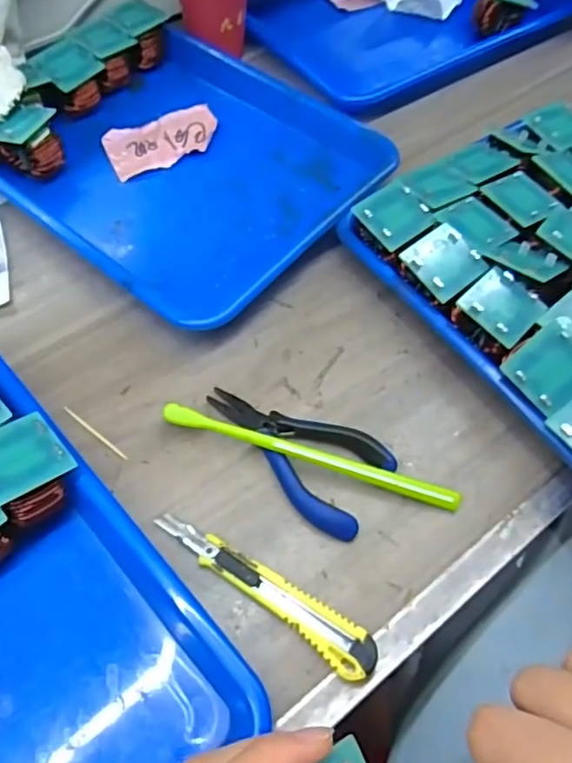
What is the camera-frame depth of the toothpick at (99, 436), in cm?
37.6
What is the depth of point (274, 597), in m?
0.316
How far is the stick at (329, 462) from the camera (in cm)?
36.2
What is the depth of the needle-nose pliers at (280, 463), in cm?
36.5
